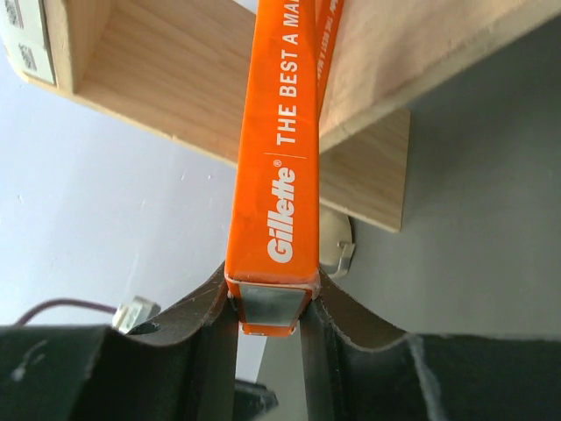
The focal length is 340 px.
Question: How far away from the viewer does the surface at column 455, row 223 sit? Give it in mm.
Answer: 402 millimetres

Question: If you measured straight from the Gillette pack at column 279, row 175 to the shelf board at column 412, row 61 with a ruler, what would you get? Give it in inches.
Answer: 6.6 inches

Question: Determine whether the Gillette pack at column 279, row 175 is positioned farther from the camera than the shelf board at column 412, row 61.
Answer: nope

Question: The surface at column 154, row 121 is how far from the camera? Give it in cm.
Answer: 34.0 centimetres

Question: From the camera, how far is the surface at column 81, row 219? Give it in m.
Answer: 0.651 metres

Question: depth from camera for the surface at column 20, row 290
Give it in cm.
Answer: 60.2 centimetres

